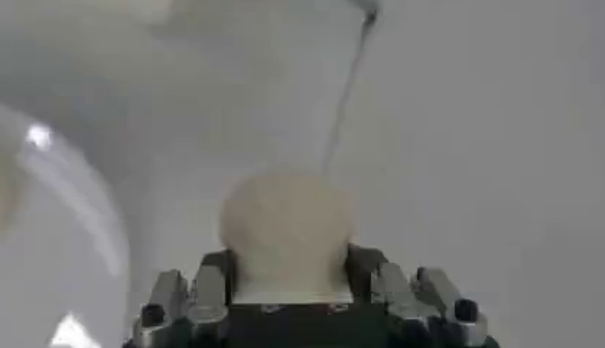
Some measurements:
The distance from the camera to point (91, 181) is 0.385 m.
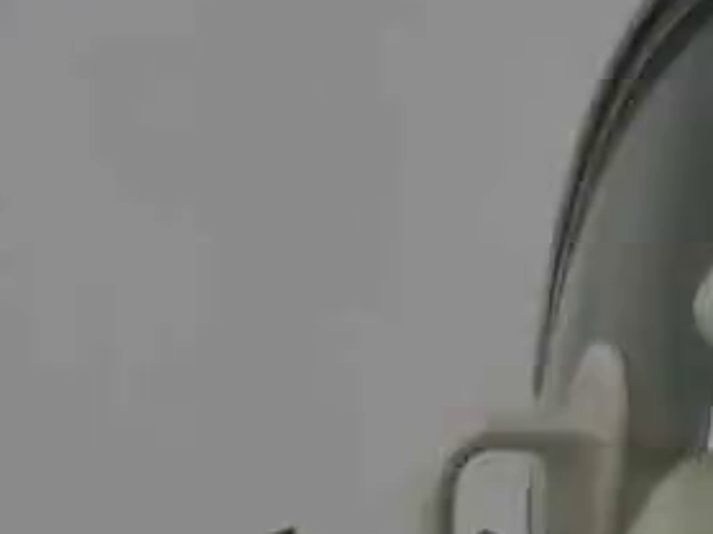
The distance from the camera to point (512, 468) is 0.506 m.
